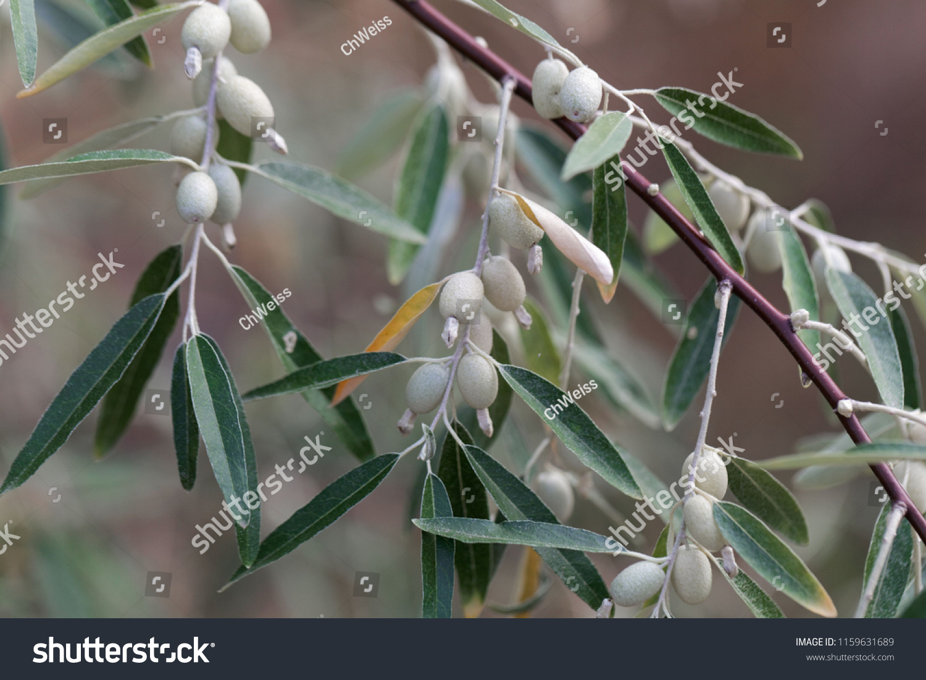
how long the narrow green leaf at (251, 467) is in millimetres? It's 45 mm long.
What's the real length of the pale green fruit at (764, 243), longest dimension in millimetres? It's about 15 mm long.
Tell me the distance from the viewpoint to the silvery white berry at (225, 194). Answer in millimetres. Around 210 mm.
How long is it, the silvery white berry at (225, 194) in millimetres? 12 mm, roughly.
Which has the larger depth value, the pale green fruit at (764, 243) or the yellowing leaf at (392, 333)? The more distant is the pale green fruit.
